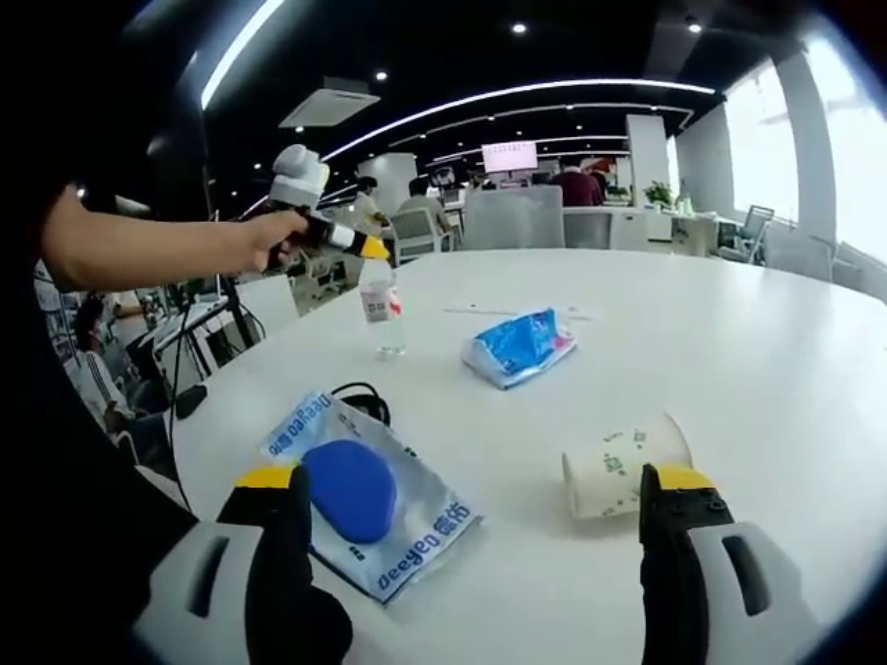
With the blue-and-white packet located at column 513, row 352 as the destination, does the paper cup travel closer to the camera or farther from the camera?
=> farther
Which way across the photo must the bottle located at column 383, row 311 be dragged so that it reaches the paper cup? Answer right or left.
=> right
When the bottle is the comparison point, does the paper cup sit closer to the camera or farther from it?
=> closer
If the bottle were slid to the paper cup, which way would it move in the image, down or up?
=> down
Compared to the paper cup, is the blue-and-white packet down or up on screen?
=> up
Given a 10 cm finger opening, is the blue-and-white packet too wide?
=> No
